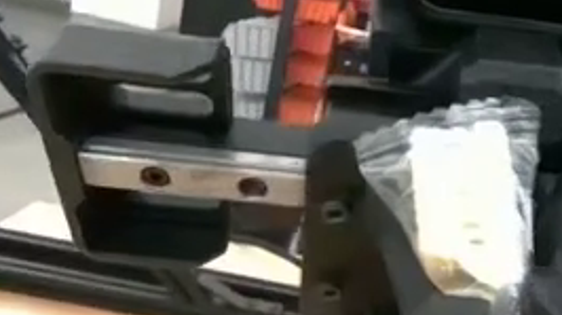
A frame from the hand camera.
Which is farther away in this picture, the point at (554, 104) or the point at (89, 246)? The point at (89, 246)
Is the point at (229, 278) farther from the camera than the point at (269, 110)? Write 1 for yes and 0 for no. 0
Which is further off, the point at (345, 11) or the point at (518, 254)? The point at (345, 11)
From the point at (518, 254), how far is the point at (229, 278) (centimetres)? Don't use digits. Fifty-five centimetres
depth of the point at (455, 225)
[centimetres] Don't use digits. Ten centimetres
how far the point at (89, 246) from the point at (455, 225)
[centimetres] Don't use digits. Ten centimetres
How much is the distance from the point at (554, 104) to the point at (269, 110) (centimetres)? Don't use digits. Two hundred sixty-three centimetres
